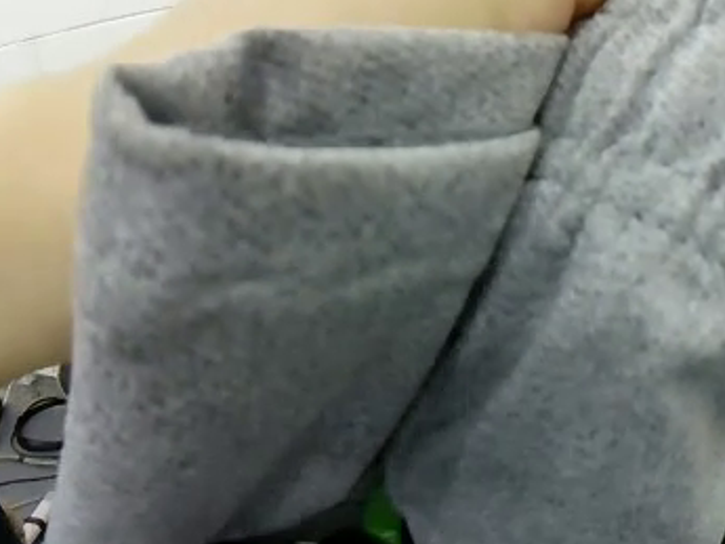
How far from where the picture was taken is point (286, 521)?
0.104 meters

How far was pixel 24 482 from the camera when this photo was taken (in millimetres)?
1999

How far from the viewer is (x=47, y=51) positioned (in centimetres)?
185.7

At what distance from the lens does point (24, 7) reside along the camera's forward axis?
181.7 cm

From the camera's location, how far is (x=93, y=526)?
8.8 centimetres

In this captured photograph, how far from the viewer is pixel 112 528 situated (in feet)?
0.289

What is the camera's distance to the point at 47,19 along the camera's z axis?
1.818 metres

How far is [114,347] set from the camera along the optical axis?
8.2 centimetres

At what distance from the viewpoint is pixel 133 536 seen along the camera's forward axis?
0.089 m
